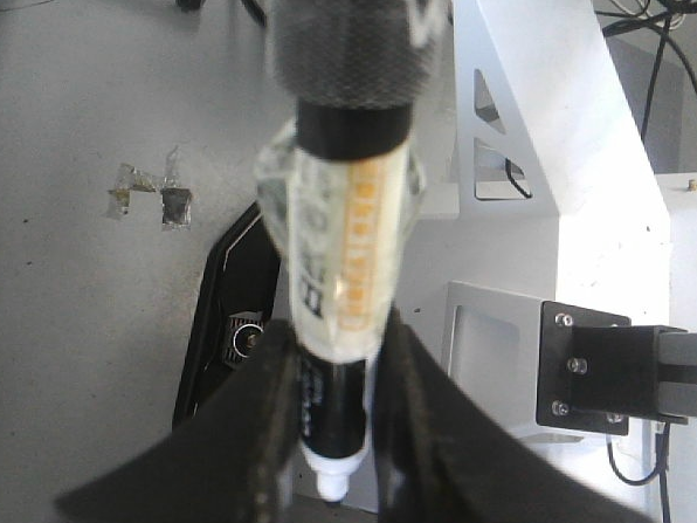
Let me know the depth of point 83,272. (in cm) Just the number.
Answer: 94.1
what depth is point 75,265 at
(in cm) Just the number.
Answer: 93.8
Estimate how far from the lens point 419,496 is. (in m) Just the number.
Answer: 0.079
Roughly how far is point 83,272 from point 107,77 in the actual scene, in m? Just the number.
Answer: 0.342
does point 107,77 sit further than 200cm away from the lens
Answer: no
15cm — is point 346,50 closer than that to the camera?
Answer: yes
